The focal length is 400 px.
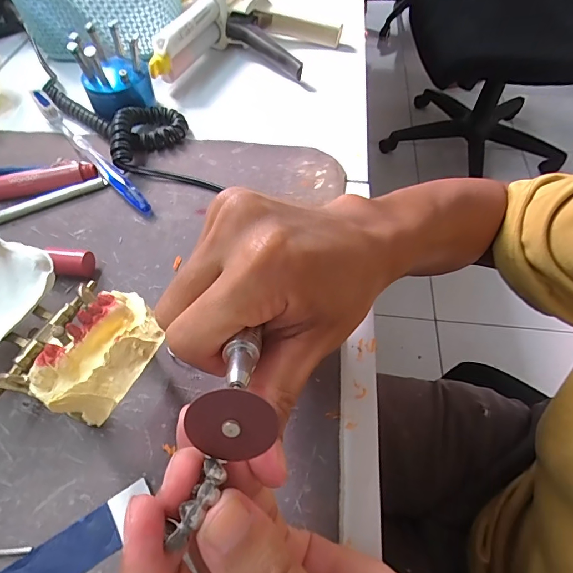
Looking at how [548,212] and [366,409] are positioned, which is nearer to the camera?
[366,409]

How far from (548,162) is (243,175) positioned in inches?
57.76

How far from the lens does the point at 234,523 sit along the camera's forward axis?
108 millimetres

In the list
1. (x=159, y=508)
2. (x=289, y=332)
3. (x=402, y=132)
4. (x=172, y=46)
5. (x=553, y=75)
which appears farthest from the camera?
(x=402, y=132)

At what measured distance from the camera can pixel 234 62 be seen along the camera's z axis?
441mm

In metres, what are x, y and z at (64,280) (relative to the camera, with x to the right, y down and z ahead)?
(-0.149, -0.004, 0.261)

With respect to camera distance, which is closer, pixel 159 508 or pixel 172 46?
pixel 159 508

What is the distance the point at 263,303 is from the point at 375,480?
12.4cm

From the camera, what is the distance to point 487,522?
0.375 metres

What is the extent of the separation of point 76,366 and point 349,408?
139 millimetres

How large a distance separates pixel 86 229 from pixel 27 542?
0.638 ft

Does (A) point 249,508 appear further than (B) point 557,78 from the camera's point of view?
No

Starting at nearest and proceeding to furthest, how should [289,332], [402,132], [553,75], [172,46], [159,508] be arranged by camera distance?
[159,508] < [289,332] < [172,46] < [553,75] < [402,132]

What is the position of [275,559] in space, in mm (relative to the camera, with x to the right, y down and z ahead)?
(-3, 75, 111)

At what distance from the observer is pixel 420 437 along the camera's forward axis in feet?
1.339

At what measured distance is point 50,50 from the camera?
41.6cm

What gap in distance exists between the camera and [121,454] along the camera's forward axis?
202 millimetres

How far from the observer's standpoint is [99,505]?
0.617 feet

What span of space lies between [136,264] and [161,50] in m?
0.218

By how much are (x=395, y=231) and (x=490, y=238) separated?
166 mm

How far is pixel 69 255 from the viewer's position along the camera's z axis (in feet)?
0.840

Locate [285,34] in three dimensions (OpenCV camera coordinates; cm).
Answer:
(-0.1, -27.7, 43.8)

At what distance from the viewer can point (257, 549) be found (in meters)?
0.110
